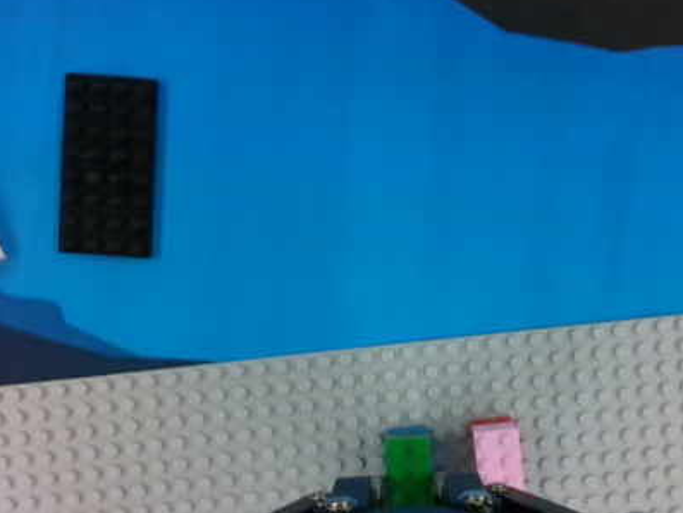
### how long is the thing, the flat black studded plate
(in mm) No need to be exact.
64

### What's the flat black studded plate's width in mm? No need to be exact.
34

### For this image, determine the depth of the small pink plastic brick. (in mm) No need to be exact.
279

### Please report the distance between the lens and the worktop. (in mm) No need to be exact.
290

